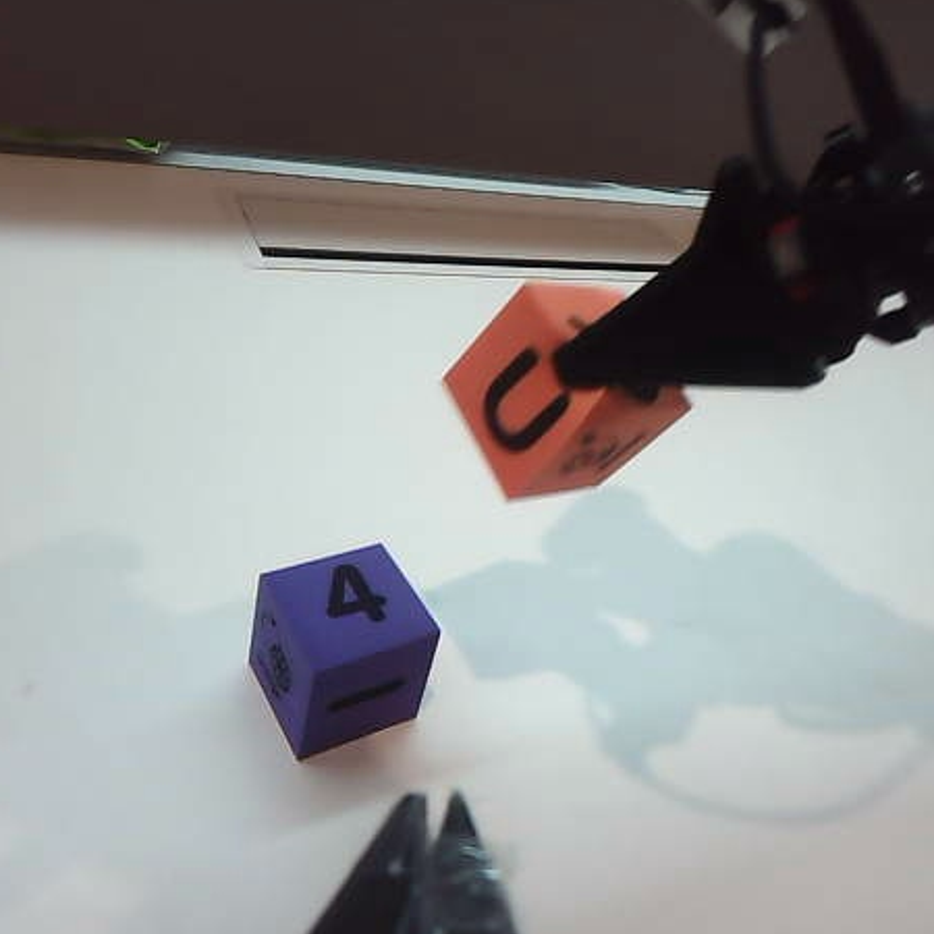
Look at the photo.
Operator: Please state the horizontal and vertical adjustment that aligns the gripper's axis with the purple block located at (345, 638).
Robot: Left by 5.7 cm; down by 14.1 cm
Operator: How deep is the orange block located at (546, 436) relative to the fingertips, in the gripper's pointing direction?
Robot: 20.1 cm
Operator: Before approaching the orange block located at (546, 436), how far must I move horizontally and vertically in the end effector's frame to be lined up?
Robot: Right by 1.4 cm; down by 6.1 cm
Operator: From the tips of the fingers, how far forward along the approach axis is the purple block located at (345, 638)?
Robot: 19.8 cm
